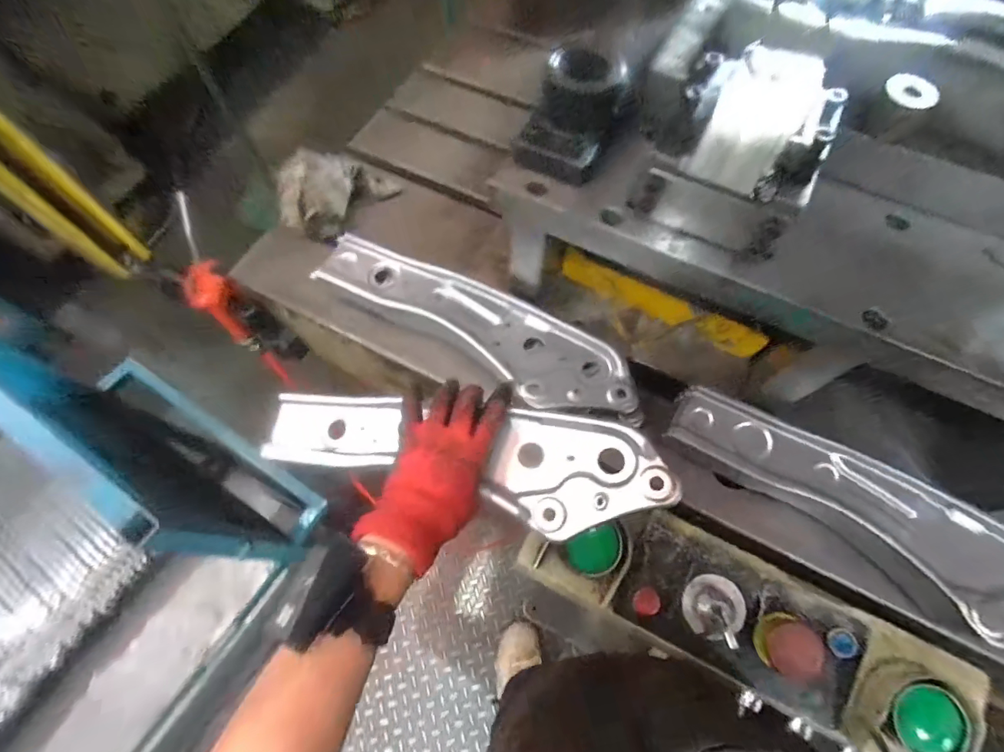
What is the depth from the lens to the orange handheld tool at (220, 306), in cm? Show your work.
Edges: (189, 265), (259, 350)
Real size parallel to the image plane ≈ 17.3 cm
Size in the image = √((259 - 189)² + (350 - 265)²) = 110 px
Focal length ≈ 460 px
Distance = focal length × real size / size in the image = 460 × 17.3 / 110 = 72.3 cm
